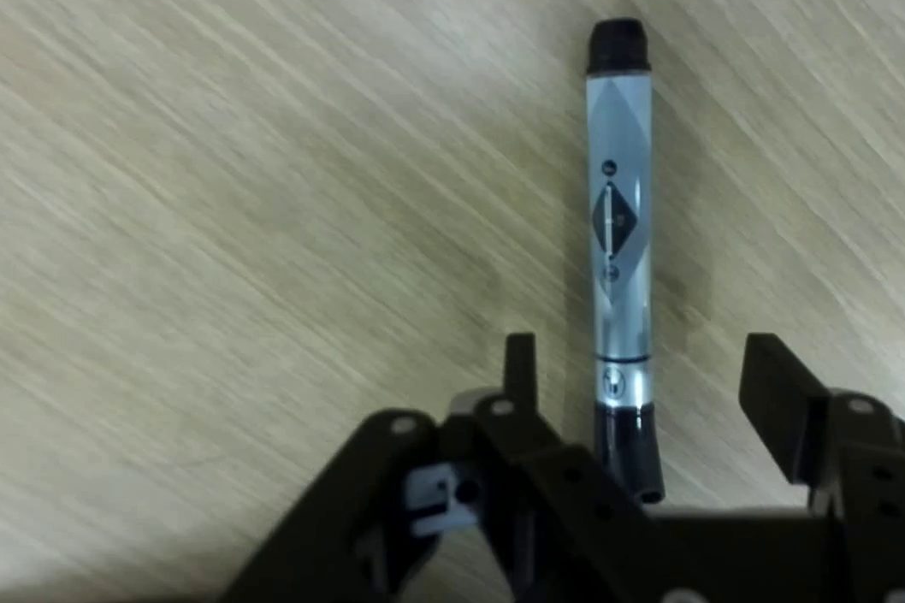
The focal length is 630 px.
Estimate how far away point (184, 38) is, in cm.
15.2
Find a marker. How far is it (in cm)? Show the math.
Pixel: (619, 73)
Opposite edges: (591, 261), (650, 260)
Apparent size = √((650 - 591)² + (261 - 260)²) = 59 px
True size ≈ 1.5 cm
Distance from the camera = focal length × true size / apparent size = 630 × 1.5 / 59 = 16.0 cm
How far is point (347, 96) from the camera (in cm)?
15.8
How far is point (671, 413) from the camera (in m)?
0.187
